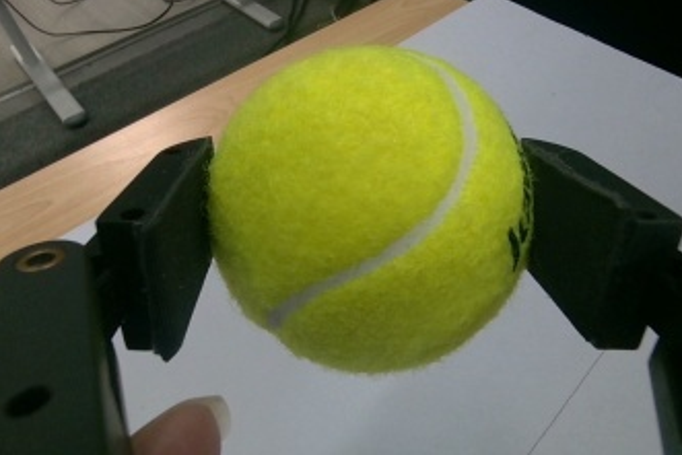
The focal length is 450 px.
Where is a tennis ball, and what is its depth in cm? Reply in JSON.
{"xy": [369, 211], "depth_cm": 7.9}
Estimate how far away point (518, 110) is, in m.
0.402
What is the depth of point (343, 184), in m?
0.080
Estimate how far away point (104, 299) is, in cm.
7.5
